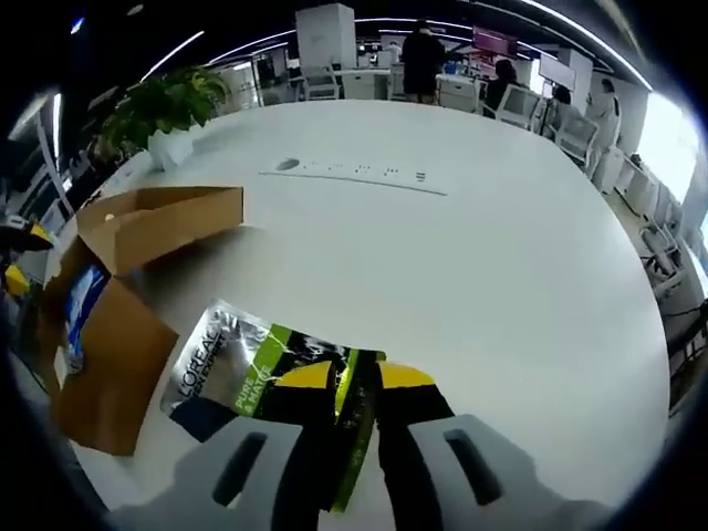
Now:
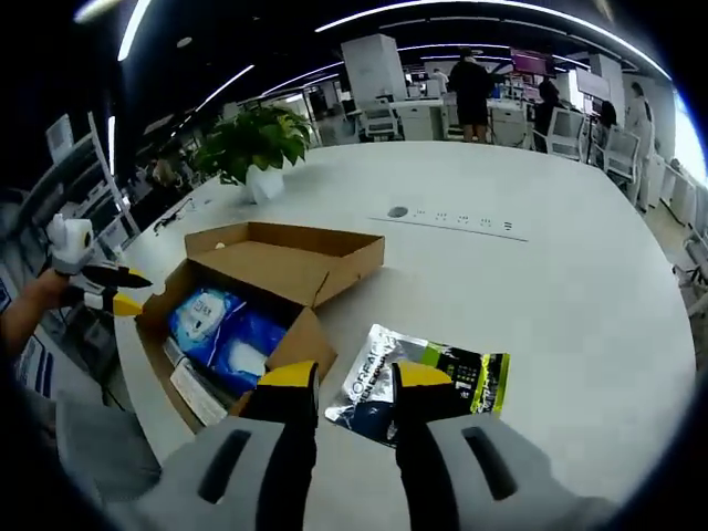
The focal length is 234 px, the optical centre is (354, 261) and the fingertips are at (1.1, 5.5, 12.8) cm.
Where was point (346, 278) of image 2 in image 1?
[166, 239]
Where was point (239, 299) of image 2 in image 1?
[100, 273]
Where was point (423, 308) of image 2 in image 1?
[276, 274]
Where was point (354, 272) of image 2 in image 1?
[183, 232]
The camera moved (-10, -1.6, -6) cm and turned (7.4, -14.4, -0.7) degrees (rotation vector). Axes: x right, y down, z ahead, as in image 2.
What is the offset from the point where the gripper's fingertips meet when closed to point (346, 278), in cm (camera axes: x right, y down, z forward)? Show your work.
In image 1: (166, 239)
Lens distortion: too large to triangulate
Depth ≈ 23.1 cm
Right of the camera = (x - centre x) · depth / focal length = (346 - 354) · 23.1 / 234 = -0.8 cm
Down from the camera = (y - centre y) · depth / focal length = (278 - 261) · 23.1 / 234 = 1.7 cm
Offset = (right, down, depth) - fingertips = (-0.8, 1.7, 23.1) - (1.1, 5.5, 12.8) = (-1.9, -3.8, 10.3) cm
Is that point where the fingertips would close? no
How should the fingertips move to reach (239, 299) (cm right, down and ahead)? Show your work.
In image 1: (100, 273)
Lens distortion: too large to triangulate
Depth ≈ 26.4 cm
Right of the camera ≈ -14.4 cm
Down from the camera ≈ 4.7 cm
Offset = (right, down, depth) - fingertips = (-14.4, 4.7, 26.4) - (1.1, 5.5, 12.8) = (-15.5, -0.8, 13.6) cm
Is that point where the fingertips would close? no
